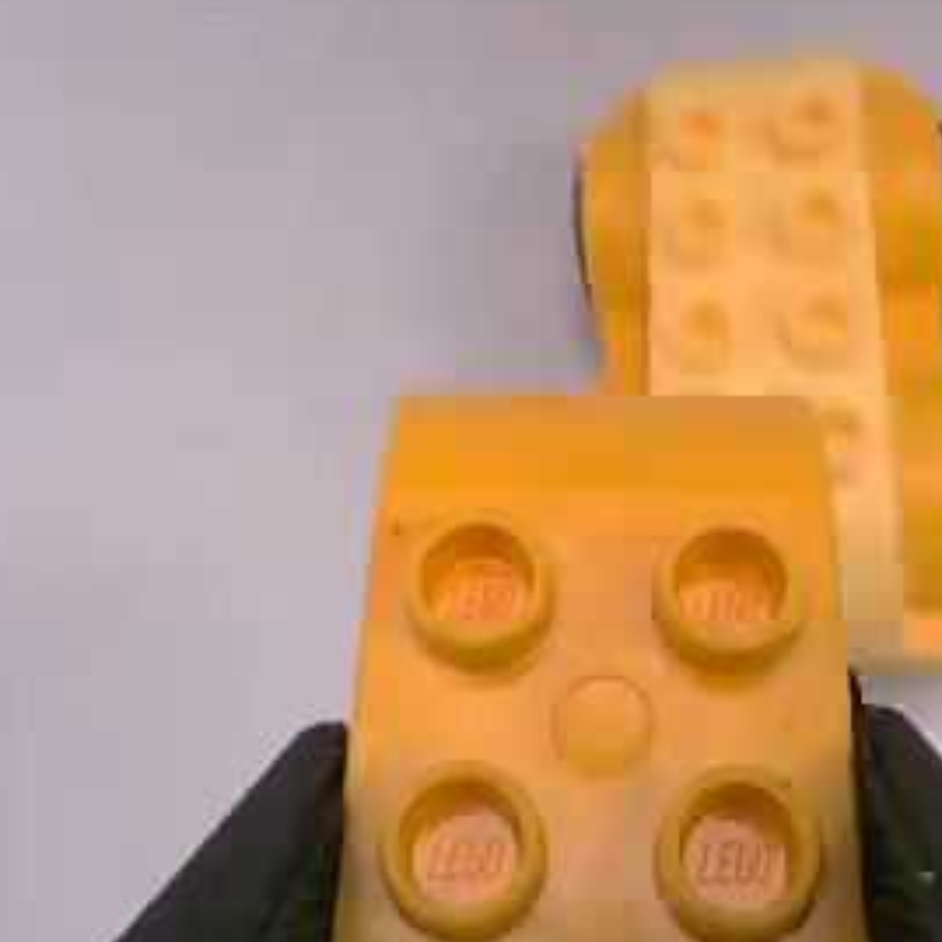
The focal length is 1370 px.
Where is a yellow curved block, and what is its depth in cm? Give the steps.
Location: (604, 877)
Edges: (351, 759), (852, 759)
Apparent span = 852 - 351 = 501 px
Actual span ~ 3.1 cm
Distance = focal length * actual span / apparent span = 1370 * 3.1 / 501 = 8.5 cm
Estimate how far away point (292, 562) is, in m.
0.226
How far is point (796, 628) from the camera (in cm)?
8.7
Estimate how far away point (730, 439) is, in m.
0.098
